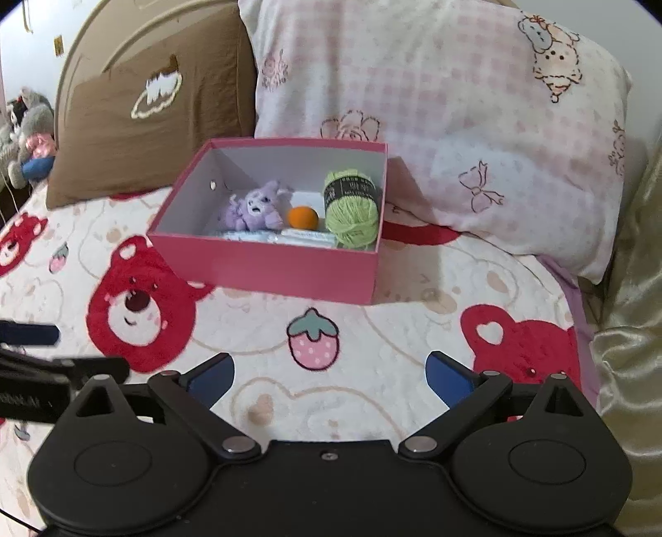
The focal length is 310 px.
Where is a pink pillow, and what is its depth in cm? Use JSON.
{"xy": [497, 110], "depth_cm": 31.9}
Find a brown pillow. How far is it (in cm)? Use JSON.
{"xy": [139, 120], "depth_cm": 46.6}
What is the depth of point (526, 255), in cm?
39.5
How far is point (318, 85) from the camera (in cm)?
39.1
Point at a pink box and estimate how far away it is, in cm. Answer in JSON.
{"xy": [228, 166], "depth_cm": 46.8}
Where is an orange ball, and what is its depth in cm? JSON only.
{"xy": [300, 217], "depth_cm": 42.6}
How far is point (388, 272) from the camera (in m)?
0.403
